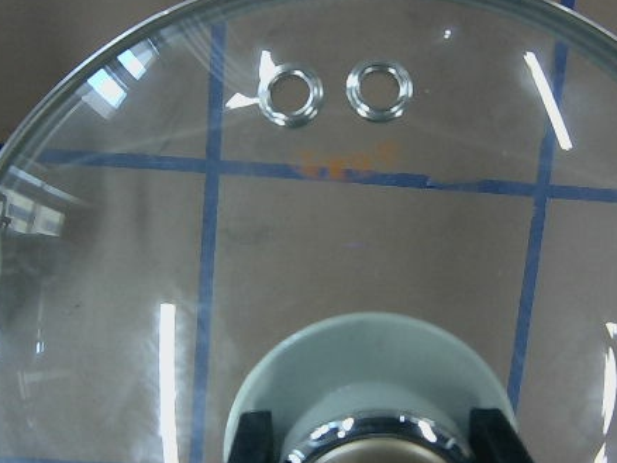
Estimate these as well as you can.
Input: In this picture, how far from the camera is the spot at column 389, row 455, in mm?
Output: 128 mm from the camera.
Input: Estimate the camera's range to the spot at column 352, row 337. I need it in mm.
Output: Close to 155 mm.
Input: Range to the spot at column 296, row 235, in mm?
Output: I'd say 456 mm.
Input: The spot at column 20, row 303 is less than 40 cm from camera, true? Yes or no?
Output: yes
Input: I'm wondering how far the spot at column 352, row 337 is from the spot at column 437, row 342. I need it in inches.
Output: About 0.8 in.
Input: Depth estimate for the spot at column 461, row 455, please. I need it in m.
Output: 0.131 m.
